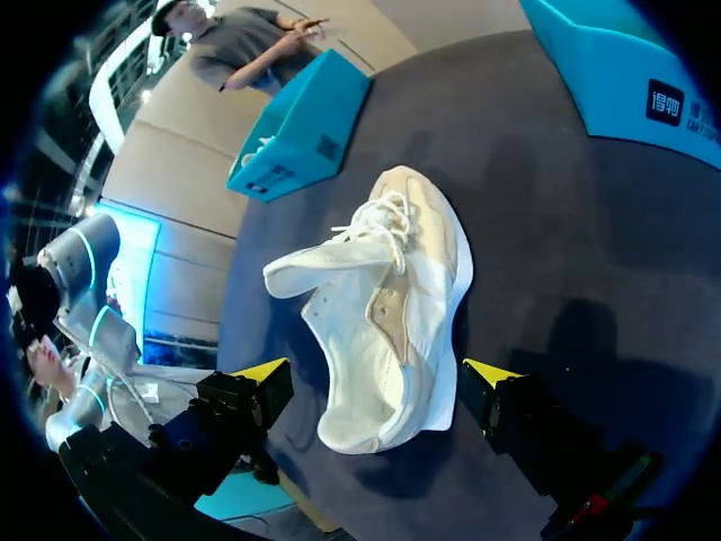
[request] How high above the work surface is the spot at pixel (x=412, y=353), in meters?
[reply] 0.087 metres.
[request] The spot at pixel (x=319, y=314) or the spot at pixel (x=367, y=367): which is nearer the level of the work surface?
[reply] The spot at pixel (x=367, y=367).
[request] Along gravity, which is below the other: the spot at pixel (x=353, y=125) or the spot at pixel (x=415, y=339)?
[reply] The spot at pixel (x=353, y=125).
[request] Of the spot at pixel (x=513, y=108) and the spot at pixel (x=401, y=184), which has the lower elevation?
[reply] The spot at pixel (x=513, y=108).
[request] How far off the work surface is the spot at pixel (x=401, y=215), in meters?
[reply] 0.079 metres.
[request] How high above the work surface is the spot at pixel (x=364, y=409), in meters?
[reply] 0.082 metres.
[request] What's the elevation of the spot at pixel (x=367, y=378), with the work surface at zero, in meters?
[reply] 0.072 metres.
